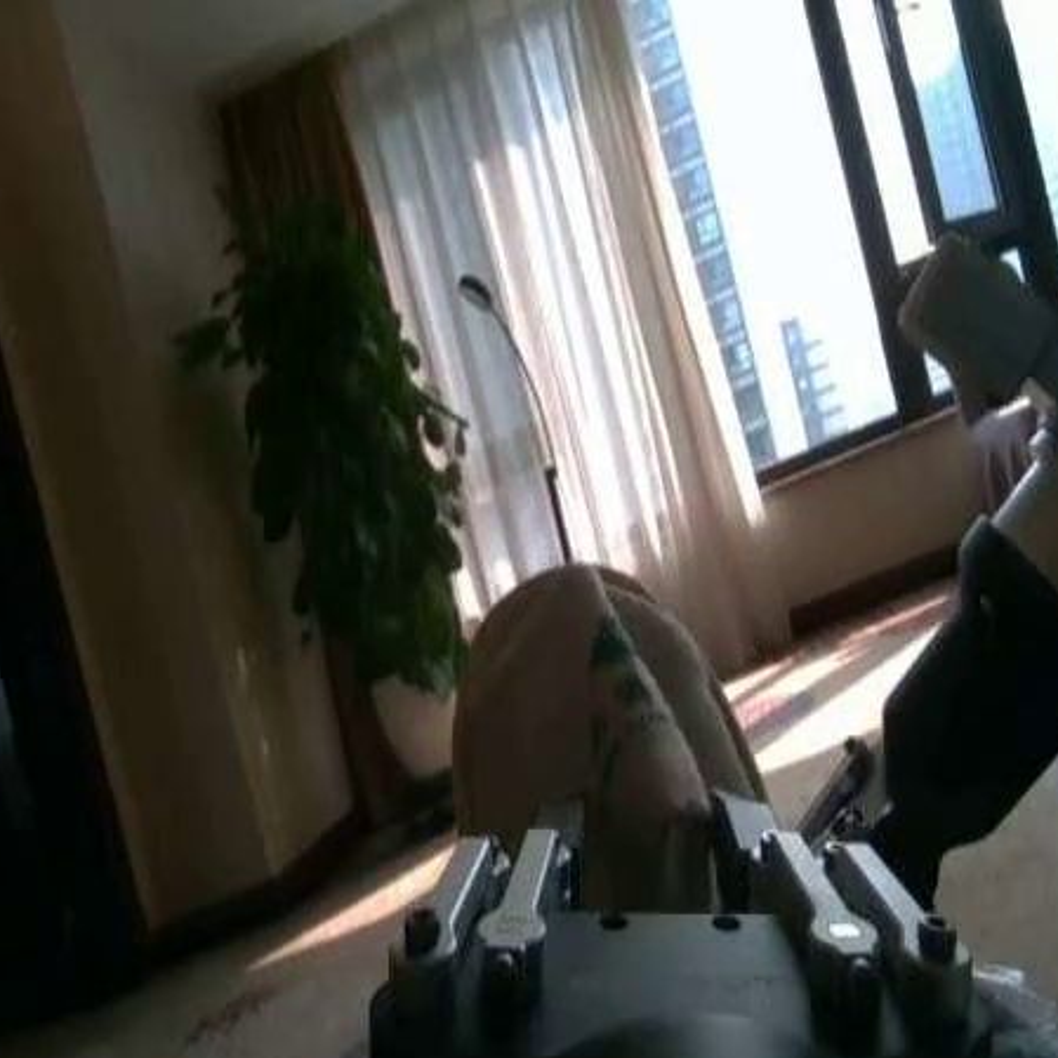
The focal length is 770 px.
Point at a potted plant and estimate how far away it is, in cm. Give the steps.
Position in the image: (354, 441)
Edge pixels: (262, 531), (466, 439)
Apparent size = √((466 − 262)² + (531 − 439)²) = 224 px
True size ≈ 71.1 cm
Depth = focal length × true size ÷ apparent size = 770 × 71.1 ÷ 224 = 244.4 cm
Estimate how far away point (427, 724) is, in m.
2.440
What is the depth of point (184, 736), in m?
2.299
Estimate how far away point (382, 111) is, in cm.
321.6
